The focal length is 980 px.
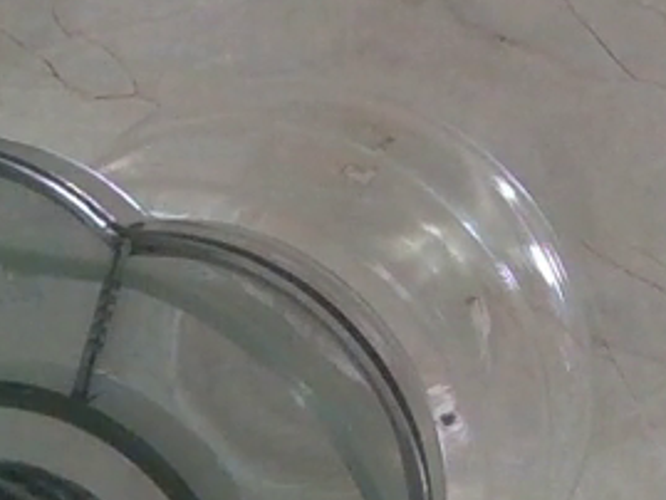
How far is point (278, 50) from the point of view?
0.619 feet

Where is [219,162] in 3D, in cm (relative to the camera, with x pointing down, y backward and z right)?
(-1.8, -19.7, -2.2)

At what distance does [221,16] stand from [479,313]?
7.7 cm

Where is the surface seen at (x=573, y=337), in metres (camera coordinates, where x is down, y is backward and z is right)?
(0.017, -0.184, 0.046)

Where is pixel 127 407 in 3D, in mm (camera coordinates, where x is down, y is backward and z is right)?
(15, -97, -20)

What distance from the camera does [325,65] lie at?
18.6 cm

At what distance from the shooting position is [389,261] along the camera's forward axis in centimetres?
19.1

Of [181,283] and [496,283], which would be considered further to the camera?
[496,283]

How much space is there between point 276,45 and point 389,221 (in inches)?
1.60

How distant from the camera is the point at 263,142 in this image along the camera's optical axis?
19.3 centimetres

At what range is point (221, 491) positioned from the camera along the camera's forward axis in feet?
0.323

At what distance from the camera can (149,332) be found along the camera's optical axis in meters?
0.095

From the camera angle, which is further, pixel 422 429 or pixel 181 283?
pixel 422 429

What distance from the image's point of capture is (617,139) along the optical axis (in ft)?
0.572

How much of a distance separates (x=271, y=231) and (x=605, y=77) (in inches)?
2.82

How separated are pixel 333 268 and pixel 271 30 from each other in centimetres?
4.8

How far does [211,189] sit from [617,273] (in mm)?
82

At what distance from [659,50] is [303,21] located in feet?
0.219

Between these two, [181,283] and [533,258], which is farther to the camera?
[533,258]

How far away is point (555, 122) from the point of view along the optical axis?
0.177m

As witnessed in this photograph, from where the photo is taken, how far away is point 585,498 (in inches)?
7.48
